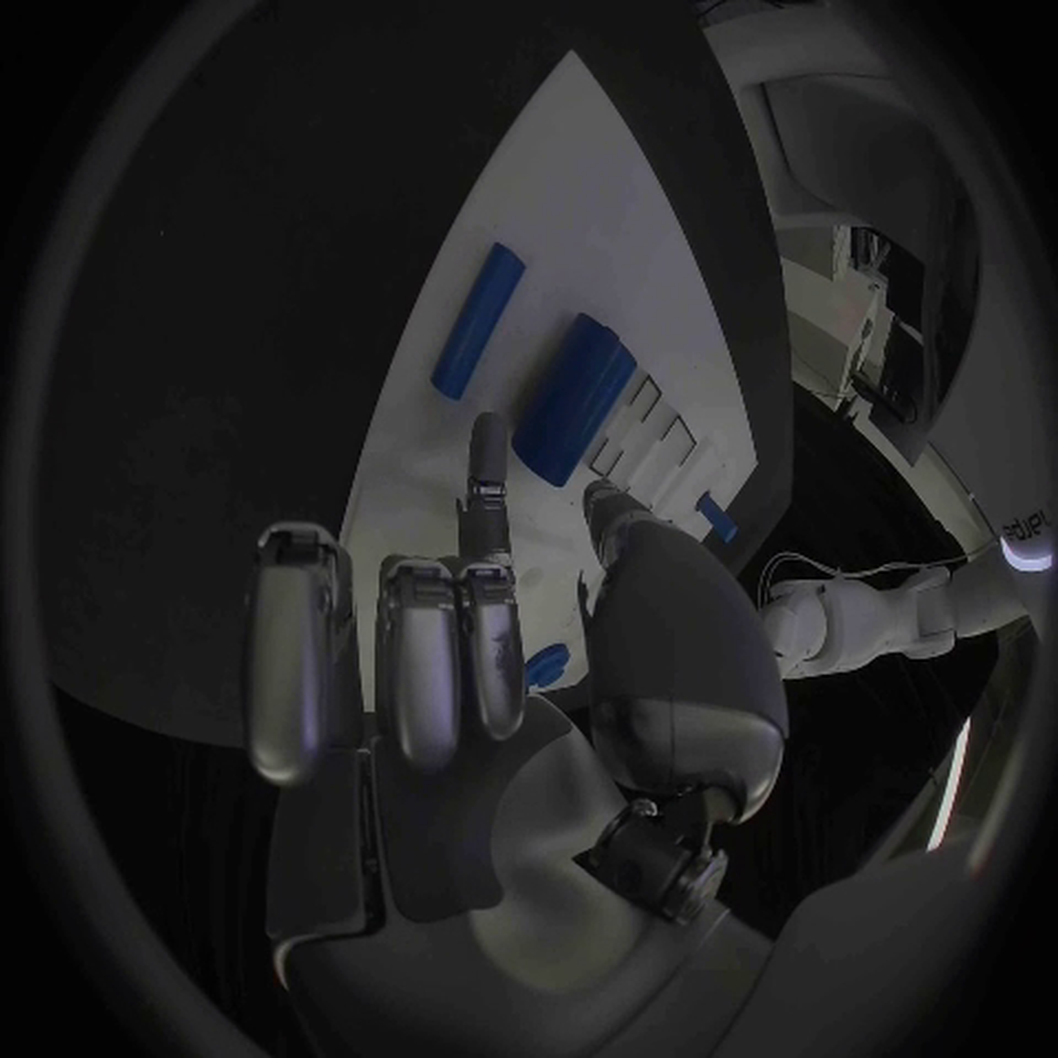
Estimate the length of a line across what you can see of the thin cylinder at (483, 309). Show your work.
Actual size ≈ 5.0 cm
Edges: (441, 394), (512, 252)
Apparent size = sqrt((512 - 441)^2 + (394 - 252)^2) = 159 px
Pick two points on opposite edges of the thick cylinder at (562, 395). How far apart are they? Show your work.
Actual size ≈ 3.1 cm
Edges: (538, 380), (602, 420)
Apparent size = sqrt((602 - 538)^2 + (420 - 380)^2) = 75 px
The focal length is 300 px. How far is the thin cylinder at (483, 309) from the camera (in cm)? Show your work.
Distance = focal length * actual size / apparent size = 300 * 5.0 / 159 = 9.4 cm
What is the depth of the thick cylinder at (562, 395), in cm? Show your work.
Distance = focal length * actual size / apparent size = 300 * 3.1 / 75 = 12.4 cm
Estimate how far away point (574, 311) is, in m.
0.12
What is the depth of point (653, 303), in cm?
13.4
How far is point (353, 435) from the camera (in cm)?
11.4
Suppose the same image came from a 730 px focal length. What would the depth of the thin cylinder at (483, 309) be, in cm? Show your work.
Distance = focal length * actual size / apparent size = 730 * 5.0 / 159 = 23.0 cm
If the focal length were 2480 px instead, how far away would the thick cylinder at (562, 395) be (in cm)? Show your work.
Distance = focal length * actual size / apparent size = 2480 * 3.1 / 75 = 102.5 cm
